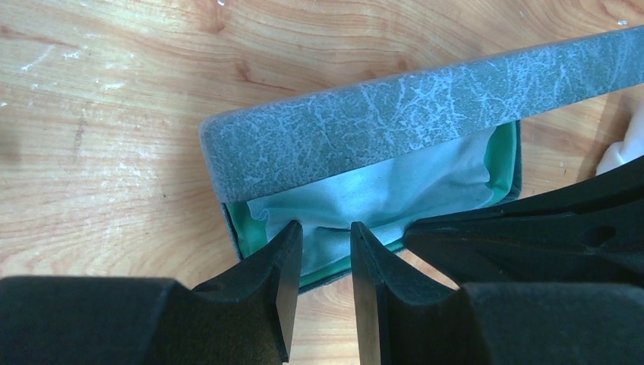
Query: Where along the depth axis is the surface at (54, 60), counting from the camera, in millimeters?
Result: 111 millimetres
Query: What's the z-distance of the surface at (529, 189) from the camera, in millimeters?
Result: 219 millimetres
Query: How far would I have to move to get from the surface at (109, 141) to the surface at (273, 80) in a straight line, in millimeters?
Result: 68 millimetres
Query: How far is the surface at (167, 242) from where the picture was taken, in millimeters?
Result: 137 millimetres
Query: Which is further off, the surface at (38, 193) or the surface at (533, 109)?
Result: the surface at (38, 193)
Query: how far away is the surface at (273, 80) from the camera in this shot
Answer in millimeters.
Result: 140 millimetres
